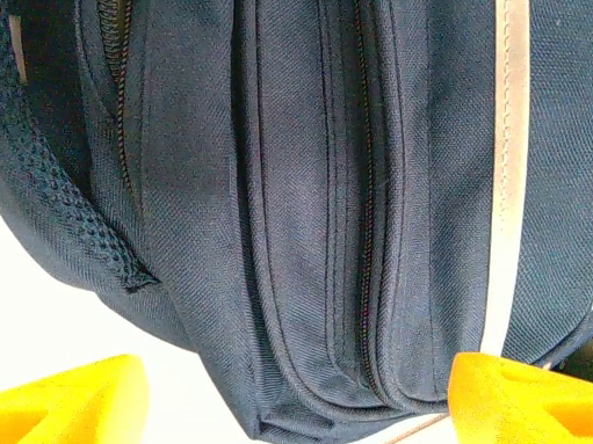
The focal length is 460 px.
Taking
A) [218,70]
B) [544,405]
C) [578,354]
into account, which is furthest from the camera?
[578,354]

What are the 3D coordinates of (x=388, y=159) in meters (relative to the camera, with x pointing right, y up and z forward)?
(0.027, 0.019, 0.134)

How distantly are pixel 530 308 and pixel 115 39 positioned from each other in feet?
0.662

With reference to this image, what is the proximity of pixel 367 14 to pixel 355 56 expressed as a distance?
0.012m

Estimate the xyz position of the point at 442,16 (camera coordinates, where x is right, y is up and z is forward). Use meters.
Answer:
(0.046, 0.065, 0.142)

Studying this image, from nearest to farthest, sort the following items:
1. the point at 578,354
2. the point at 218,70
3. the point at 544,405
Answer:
the point at 544,405, the point at 218,70, the point at 578,354

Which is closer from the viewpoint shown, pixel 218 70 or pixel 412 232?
pixel 218 70

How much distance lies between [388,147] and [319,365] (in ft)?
0.272

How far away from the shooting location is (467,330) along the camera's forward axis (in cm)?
17.0

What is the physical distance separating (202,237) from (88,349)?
11.3 centimetres

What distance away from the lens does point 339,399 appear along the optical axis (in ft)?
0.583

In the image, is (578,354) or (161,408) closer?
(161,408)

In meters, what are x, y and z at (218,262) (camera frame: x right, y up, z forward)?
(-0.022, -0.011, 0.128)

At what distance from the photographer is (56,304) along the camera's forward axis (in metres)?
0.186

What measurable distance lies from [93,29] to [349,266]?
10.3 cm

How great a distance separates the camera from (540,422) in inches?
2.55

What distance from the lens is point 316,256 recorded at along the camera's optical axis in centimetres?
15.2

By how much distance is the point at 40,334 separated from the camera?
0.186m

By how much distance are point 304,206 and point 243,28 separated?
0.056 metres

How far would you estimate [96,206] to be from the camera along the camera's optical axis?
0.438 feet

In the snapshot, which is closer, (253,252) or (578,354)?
(253,252)

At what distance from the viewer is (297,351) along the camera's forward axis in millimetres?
158

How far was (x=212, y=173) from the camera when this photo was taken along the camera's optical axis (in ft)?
0.390
